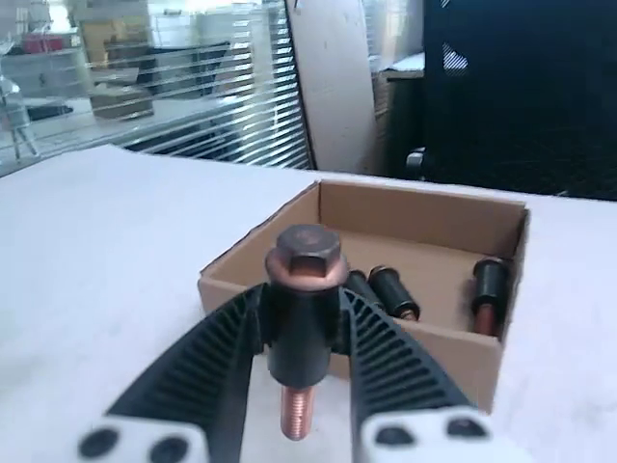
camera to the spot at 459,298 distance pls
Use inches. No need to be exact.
approx. 10 in
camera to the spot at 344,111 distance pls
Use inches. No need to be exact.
approx. 48 in
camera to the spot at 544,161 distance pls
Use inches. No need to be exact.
approx. 26 in
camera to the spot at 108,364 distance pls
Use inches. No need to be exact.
approx. 10 in
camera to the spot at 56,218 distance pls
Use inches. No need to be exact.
approx. 17 in
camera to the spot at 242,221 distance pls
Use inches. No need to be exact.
approx. 15 in
